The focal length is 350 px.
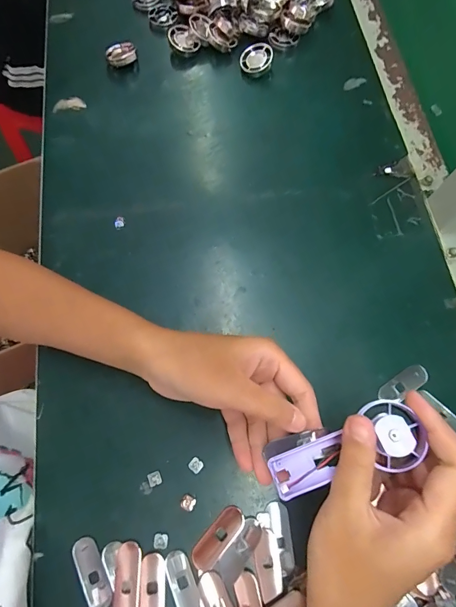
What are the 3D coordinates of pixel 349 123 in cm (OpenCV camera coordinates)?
(13.9, -20.7, 40.7)

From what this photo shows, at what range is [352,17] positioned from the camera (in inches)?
18.33

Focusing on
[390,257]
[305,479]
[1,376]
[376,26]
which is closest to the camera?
[305,479]

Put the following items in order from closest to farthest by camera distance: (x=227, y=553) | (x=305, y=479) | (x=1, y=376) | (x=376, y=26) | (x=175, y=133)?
(x=305, y=479)
(x=227, y=553)
(x=175, y=133)
(x=376, y=26)
(x=1, y=376)

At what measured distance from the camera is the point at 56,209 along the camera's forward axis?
14.39 inches

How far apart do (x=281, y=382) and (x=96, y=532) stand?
19.1cm

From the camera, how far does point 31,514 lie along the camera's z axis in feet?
0.946

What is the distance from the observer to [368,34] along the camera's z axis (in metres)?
0.462

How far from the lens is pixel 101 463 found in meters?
0.288

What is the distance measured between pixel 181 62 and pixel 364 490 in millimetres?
489

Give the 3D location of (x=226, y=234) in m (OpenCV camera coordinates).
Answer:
(-0.001, -0.074, 0.378)

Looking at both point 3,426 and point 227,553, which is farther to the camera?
point 3,426

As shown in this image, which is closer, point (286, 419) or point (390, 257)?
point (286, 419)

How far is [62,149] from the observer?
39.1 cm

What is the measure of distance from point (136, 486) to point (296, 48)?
526 mm

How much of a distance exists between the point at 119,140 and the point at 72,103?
0.078 m

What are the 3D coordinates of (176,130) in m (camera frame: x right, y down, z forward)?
(-0.058, -0.198, 0.404)

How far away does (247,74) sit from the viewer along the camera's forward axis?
0.433 meters

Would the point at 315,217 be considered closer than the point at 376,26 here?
Yes

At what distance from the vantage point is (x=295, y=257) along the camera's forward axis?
37.6 cm

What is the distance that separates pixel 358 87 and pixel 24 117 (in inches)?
27.92

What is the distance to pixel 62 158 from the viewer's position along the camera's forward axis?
0.389m

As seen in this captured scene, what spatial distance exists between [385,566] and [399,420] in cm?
7.2
